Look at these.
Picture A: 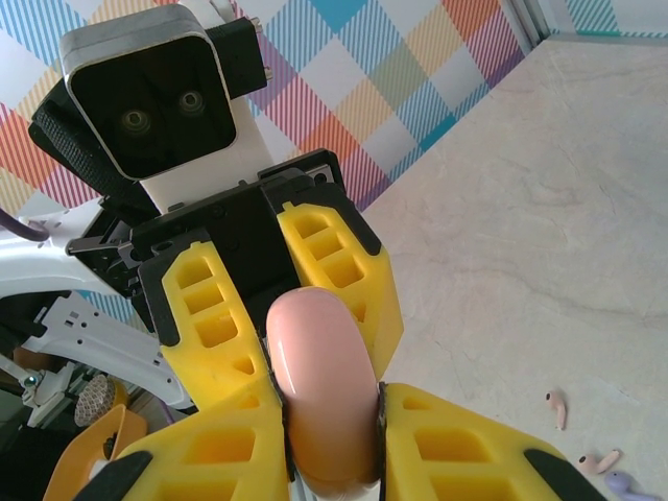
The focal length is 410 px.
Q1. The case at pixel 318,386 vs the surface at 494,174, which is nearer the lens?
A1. The case at pixel 318,386.

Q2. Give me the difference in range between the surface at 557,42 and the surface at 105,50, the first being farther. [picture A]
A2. 57.9 centimeters.

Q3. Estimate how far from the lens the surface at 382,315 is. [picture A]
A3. 11.6 centimeters.

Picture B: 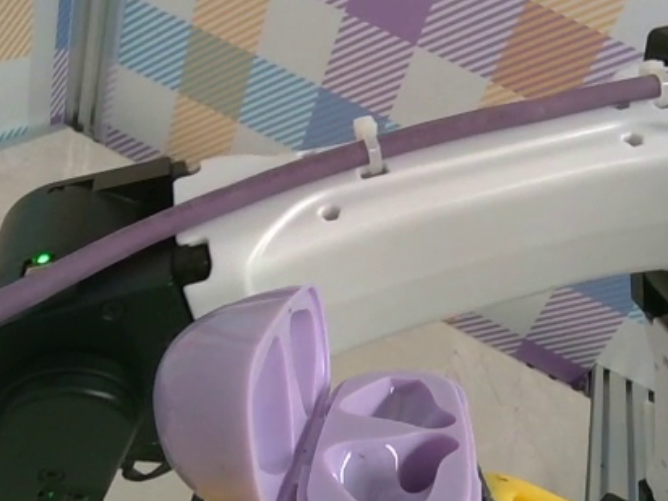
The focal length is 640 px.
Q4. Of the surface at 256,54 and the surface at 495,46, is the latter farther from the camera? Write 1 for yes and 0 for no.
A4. 0

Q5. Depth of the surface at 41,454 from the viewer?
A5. 16.8 centimeters.

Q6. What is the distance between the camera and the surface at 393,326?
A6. 19.8 centimeters.

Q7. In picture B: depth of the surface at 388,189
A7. 18.0 centimeters.

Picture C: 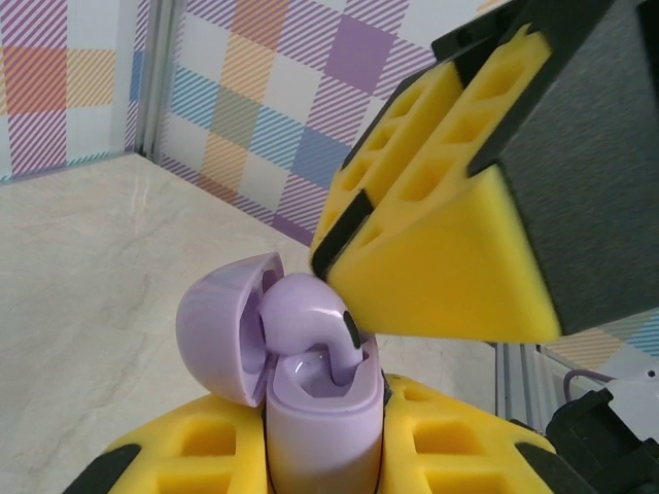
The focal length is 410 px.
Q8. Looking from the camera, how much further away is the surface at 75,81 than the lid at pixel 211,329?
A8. 54.3 centimeters.

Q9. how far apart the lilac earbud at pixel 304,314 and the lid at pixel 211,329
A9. 1.7 centimeters.

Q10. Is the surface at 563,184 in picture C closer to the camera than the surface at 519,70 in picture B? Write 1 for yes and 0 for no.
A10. 1

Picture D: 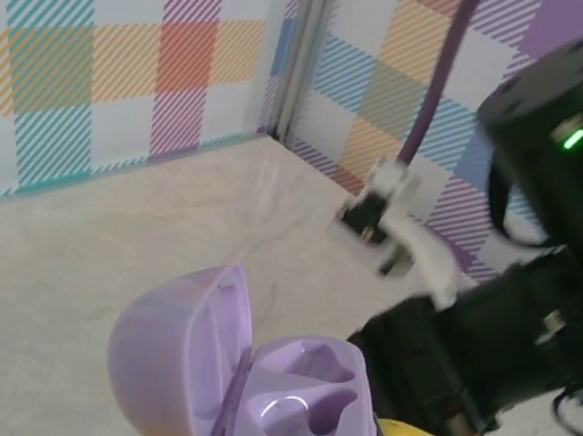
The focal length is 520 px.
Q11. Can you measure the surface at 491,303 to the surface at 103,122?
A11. 53.9 centimeters.

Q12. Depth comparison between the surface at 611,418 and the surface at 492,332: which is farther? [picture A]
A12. The surface at 492,332.

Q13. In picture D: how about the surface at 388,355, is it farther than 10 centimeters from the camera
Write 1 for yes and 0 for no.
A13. 1

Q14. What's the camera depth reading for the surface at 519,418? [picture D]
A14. 49.5 centimeters.

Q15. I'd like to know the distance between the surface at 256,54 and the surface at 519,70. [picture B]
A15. 30.8 centimeters.

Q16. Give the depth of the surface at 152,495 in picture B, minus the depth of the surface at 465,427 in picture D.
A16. 24.0 centimeters.

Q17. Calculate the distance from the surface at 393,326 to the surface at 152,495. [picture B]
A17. 31.8 centimeters.

